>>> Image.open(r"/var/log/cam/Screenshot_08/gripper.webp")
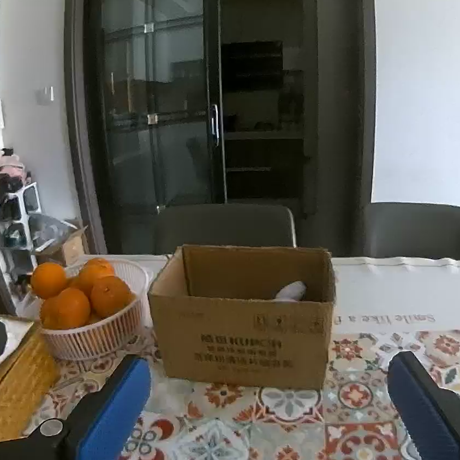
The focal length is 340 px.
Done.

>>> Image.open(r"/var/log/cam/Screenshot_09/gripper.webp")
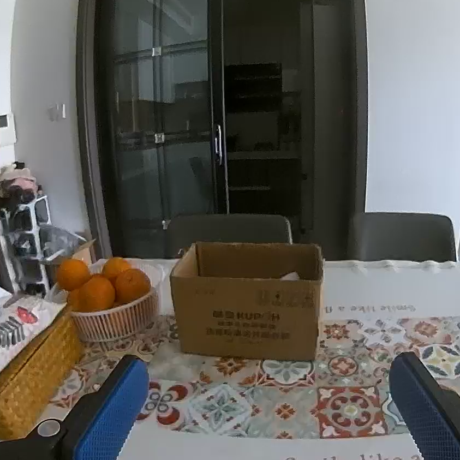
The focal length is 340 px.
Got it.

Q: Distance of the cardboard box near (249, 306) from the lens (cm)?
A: 50 cm
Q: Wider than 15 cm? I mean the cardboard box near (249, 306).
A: yes
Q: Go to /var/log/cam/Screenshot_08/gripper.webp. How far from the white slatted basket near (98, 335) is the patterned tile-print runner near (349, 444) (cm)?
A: 40 cm
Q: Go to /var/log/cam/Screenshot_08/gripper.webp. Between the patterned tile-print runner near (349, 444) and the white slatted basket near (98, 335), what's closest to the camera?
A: the patterned tile-print runner
